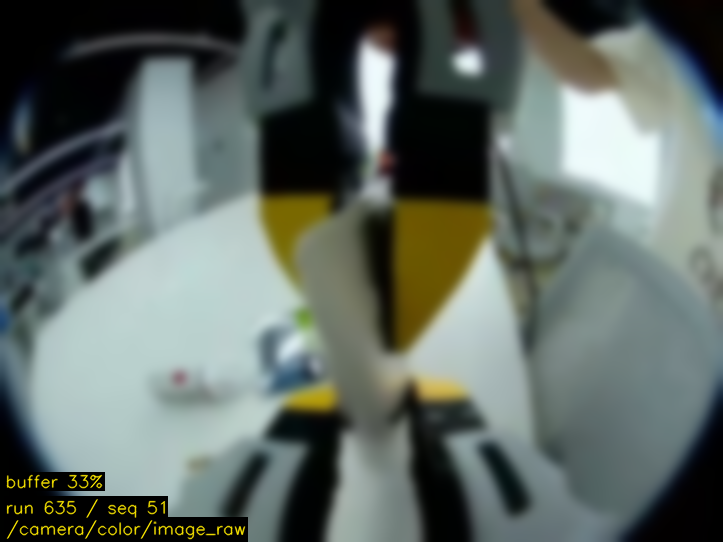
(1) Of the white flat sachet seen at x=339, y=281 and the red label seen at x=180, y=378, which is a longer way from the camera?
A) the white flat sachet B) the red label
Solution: B)
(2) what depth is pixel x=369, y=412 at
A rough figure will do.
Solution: 3 inches.
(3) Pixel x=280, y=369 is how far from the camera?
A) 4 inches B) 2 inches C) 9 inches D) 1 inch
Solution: C)
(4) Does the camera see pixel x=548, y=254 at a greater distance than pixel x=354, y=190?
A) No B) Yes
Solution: B)
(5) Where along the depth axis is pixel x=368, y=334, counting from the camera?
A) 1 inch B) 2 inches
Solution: B)
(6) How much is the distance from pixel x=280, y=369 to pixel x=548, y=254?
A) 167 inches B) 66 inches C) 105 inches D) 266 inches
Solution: B)
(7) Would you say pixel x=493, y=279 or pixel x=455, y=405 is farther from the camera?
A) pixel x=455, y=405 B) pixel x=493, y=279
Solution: B)
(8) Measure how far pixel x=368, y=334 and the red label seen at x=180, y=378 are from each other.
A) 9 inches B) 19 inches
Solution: A)
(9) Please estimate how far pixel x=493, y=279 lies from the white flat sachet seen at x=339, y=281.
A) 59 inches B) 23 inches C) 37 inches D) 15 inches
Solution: D)
